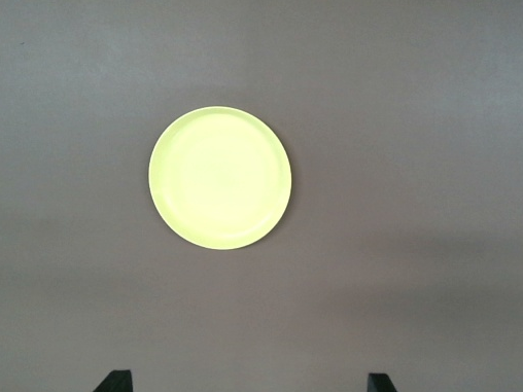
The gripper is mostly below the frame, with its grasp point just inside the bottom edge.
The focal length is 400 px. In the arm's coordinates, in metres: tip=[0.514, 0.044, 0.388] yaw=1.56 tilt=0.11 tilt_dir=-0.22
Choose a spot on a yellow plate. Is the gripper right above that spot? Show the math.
Yellow plate: at (219, 164)
Going straight down, the gripper lands at: (276, 219)
Offset right in the image ≈ -0.074 m
Offset up in the image ≈ 0.072 m
Image right, in the arm's axes = (cos(yaw), sin(yaw)) = (cos(1.56), sin(1.56)) = (0.011, 1.000)
Image up, in the arm's axes = (-sin(yaw), cos(yaw)) = (-1.000, 0.011)
Move = offset right × image right + offset up × image up = -0.074 × (0.011, 1.000) + 0.072 × (-1.000, 0.011) = (-0.073, -0.073) m
Goal = tip + move = (0.514, 0.044) + (-0.073, -0.073) = (0.441, -0.029) m
Length of the move = √((-0.073)² + (-0.073)²) = 0.103 m
Lined up (within 0.02 m)? 0.103 ≥ 0.02, so no
